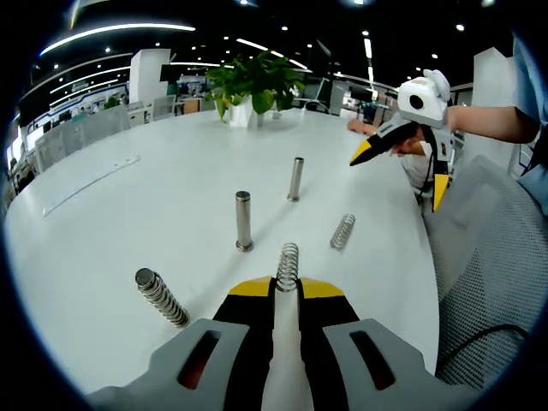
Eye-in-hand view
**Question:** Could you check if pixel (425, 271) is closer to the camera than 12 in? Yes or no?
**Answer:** Yes.

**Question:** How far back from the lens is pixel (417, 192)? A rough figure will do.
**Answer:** 29 in.

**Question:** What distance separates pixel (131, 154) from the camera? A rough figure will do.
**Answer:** 14 in.

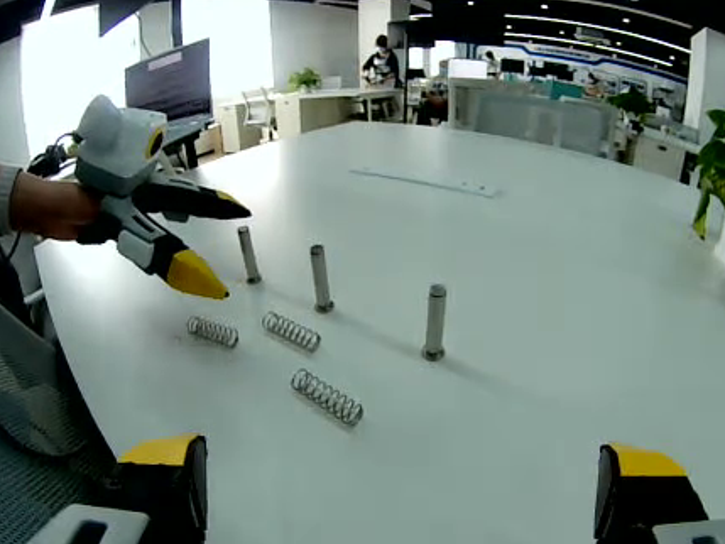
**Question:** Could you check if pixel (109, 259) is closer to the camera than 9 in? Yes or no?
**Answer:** No.

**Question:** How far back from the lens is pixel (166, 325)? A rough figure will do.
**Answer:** 12 in.

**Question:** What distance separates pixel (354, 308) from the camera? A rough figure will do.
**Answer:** 12 in.

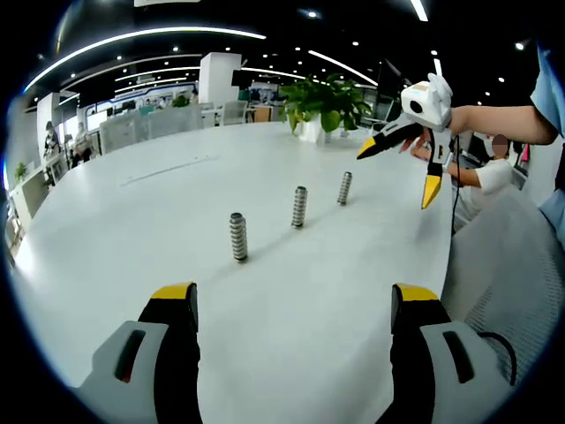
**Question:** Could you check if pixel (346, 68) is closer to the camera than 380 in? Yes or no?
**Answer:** Yes.

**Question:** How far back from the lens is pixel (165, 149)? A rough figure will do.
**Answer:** 22 in.

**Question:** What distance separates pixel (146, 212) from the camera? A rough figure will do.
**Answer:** 10 in.

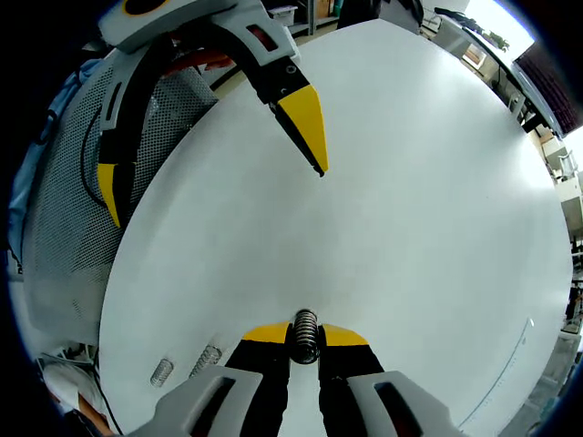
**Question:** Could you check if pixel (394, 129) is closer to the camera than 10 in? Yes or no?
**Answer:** Yes.

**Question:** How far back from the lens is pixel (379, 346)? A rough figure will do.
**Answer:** 5 in.

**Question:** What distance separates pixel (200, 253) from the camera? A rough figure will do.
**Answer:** 6 in.

